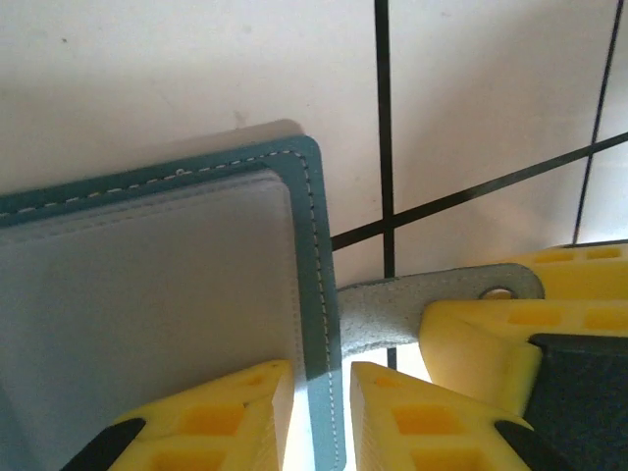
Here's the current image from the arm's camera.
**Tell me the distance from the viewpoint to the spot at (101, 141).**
0.063 metres.

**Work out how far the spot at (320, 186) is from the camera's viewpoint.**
0.082 metres.

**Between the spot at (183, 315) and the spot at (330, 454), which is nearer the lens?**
The spot at (183, 315).

